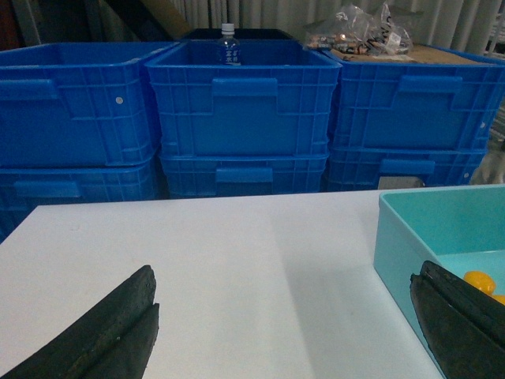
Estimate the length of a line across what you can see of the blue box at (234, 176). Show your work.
Real size ≈ 28.8 cm
Opposite edges: (167, 177), (320, 175)
Size in the image = √((320 − 167)² + (177 − 175)²) = 153 px
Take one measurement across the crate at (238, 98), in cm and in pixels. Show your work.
Real size ≈ 28.6 cm
Opposite edges: (157, 99), (330, 97)
Size in the image = √((330 − 157)² + (99 − 97)²) = 173 px
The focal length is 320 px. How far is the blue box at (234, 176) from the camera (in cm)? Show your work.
Distance from the camera = focal length × real size ÷ size in the image = 320 × 28.8 ÷ 153 = 60.2 cm
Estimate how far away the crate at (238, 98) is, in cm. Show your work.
Distance from the camera = focal length × real size ÷ size in the image = 320 × 28.6 ÷ 173 = 52.9 cm
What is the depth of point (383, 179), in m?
0.654
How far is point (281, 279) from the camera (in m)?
0.390
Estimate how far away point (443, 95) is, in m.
0.566
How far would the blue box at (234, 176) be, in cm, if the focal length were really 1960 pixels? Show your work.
Distance from the camera = focal length × real size ÷ size in the image = 1960 × 28.8 ÷ 153 = 368.9 cm
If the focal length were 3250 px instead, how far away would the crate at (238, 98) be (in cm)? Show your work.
Distance from the camera = focal length × real size ÷ size in the image = 3250 × 28.6 ÷ 173 = 537.3 cm
